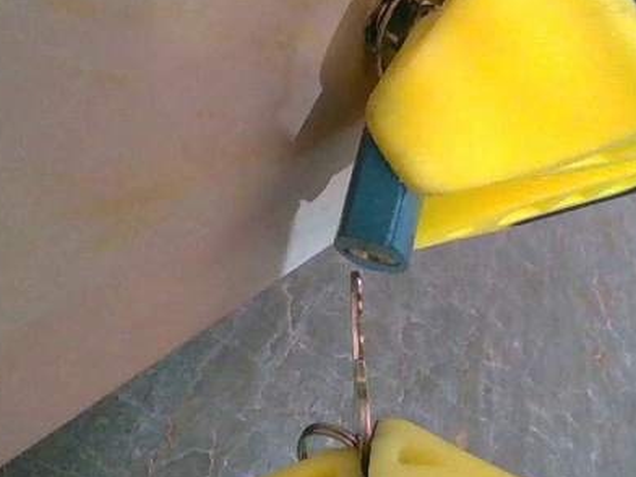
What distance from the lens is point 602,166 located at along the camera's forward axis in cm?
9.2

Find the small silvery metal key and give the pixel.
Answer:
(360, 348)

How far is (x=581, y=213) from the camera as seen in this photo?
507 millimetres

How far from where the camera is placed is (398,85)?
0.08 meters

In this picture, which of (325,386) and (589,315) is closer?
(325,386)

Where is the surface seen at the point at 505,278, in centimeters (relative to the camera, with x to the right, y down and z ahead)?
(11.0, 2.3, 37.0)

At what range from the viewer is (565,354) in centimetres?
35.9

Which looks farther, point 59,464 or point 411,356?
point 411,356

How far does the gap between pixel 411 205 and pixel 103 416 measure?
5.14 inches

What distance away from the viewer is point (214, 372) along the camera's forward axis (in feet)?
0.70

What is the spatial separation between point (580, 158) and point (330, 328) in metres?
0.18

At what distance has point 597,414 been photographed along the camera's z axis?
34.3 cm

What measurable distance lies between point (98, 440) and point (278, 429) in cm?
6.0

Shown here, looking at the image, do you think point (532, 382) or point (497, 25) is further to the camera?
point (532, 382)

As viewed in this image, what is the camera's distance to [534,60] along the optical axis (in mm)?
79

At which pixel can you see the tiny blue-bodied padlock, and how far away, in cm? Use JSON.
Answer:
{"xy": [377, 214], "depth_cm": 9.0}

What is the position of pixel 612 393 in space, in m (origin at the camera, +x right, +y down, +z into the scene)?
(0.174, 0.092, 0.367)

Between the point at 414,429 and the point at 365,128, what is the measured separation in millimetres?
43

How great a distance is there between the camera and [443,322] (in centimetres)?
30.7
